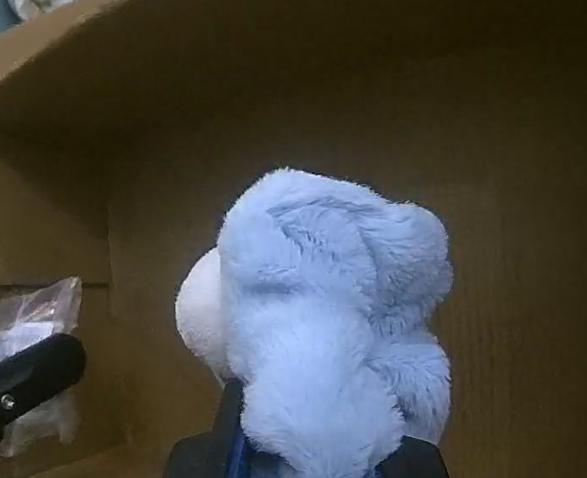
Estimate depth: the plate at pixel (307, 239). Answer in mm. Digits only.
plate not found
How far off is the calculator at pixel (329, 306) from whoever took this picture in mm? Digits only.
not found
Check whether the camera can see a light blue plush toy. Yes or no?
yes
